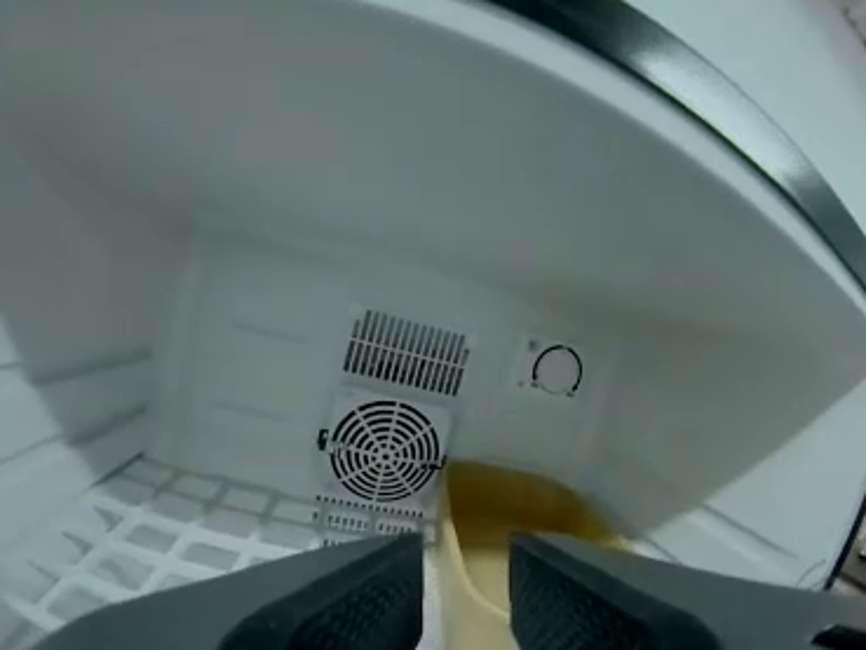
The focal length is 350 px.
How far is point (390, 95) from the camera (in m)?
0.064
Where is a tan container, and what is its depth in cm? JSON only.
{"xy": [489, 503], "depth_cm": 27.9}
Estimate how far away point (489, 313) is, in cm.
27.7
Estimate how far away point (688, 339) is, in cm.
22.5
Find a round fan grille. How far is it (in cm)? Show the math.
Position in the image: (383, 447)
Endpoints: (347, 412), (422, 487)
Apparent size = √((422 - 347)² + (487 - 412)²) = 106 px
Physical size ≈ 8.3 cm
Depth = focal length · physical size / apparent size = 350 · 8.3 / 106 = 27.4 cm
